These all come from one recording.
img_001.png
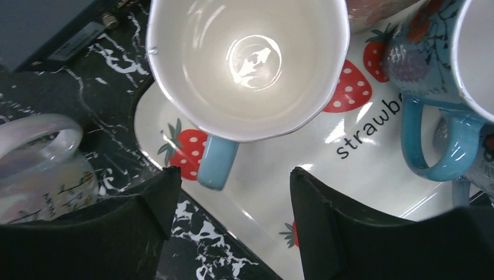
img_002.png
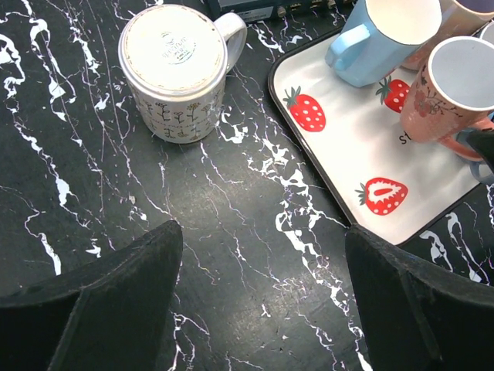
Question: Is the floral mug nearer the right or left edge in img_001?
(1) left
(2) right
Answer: 1

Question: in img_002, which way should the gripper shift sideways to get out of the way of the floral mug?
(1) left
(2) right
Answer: 1

